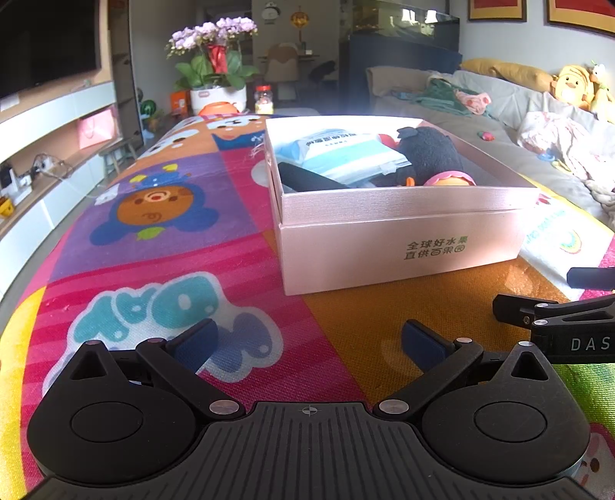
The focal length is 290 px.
I'd like the distance from the camera to the pink box at (400, 246). (in m)

Approx. 0.165 m

From the camera's point of view, is pixel (472, 45) or pixel (152, 224) farther away?

Pixel (472, 45)

does pixel (149, 91) sit closer to the lens than pixel (78, 127) does

No

Relative to the camera, is pixel (194, 141) nearer than pixel (291, 7)?

Yes

What's the distance to pixel (535, 272) from the camera position in m?

Approx. 0.189 m

